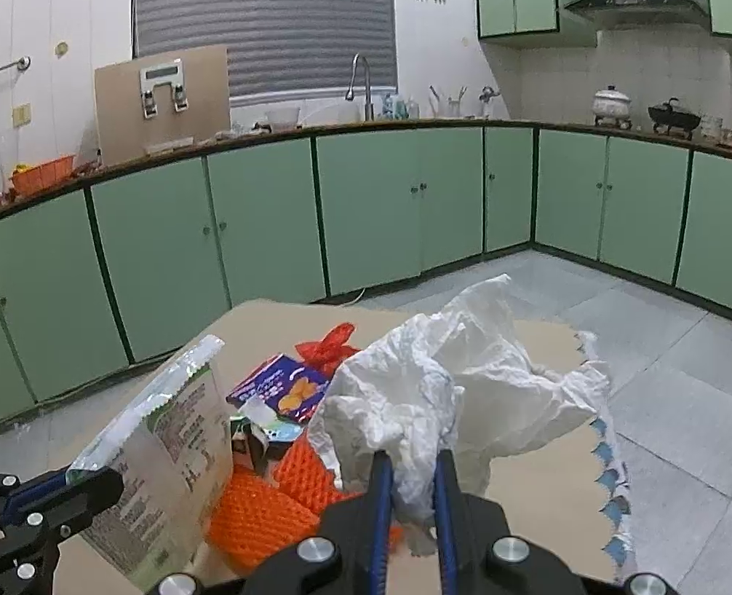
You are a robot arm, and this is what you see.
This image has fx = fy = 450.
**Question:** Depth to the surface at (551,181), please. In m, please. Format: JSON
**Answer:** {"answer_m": 2.26}

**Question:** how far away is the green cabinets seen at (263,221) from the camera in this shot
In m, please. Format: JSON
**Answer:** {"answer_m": 1.64}

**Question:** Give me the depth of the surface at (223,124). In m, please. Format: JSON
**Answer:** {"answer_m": 1.64}

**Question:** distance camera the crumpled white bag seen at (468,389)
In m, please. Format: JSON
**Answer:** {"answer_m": 0.13}

